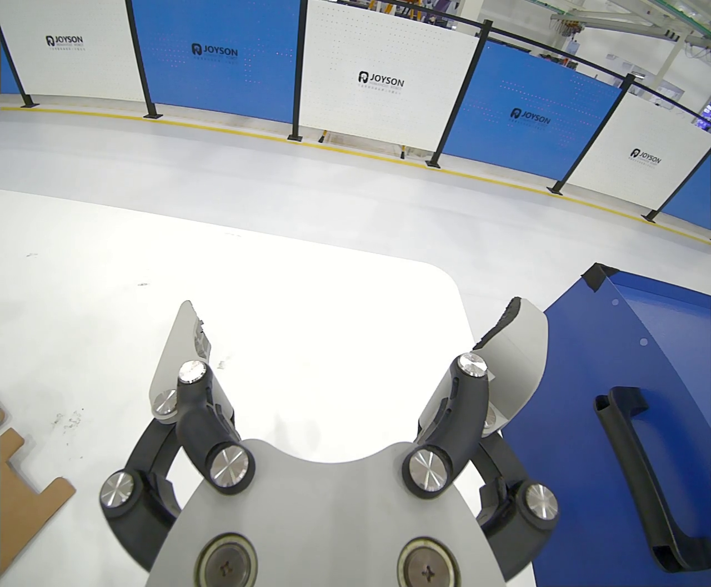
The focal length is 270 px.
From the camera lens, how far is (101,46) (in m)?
2.03

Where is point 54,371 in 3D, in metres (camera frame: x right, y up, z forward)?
(-0.271, -0.076, 0.259)

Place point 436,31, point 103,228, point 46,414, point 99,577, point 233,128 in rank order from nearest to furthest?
point 99,577
point 46,414
point 103,228
point 436,31
point 233,128

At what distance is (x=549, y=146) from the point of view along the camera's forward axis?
7.631 feet

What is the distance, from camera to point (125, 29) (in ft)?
6.39

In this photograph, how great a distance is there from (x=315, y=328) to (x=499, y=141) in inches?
118.81

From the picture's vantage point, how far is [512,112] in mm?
2171

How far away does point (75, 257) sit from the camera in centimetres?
35.9

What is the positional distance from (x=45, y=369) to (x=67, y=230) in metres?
0.24

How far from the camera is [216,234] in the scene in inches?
16.49

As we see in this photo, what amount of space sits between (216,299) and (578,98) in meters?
3.38

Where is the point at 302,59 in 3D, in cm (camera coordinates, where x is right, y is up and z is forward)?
(-21.5, 190.4, 205.1)

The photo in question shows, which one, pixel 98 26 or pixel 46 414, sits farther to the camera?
pixel 98 26

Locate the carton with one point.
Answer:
(22,511)

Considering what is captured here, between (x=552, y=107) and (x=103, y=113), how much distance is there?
4.15m

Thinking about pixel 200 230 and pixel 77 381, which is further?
pixel 200 230

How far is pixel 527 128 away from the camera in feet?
7.35

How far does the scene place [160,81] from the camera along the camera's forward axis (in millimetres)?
2230
